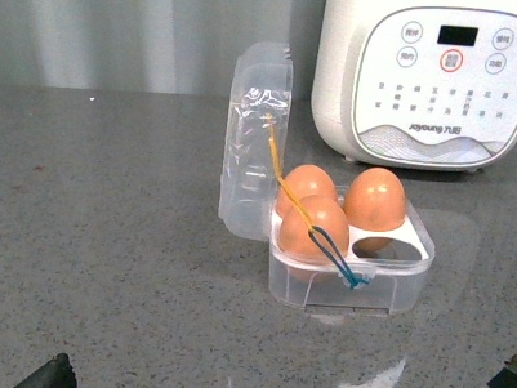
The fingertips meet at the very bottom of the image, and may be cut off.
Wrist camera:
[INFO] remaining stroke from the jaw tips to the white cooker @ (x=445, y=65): 0.379 m
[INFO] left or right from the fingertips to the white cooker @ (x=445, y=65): Right
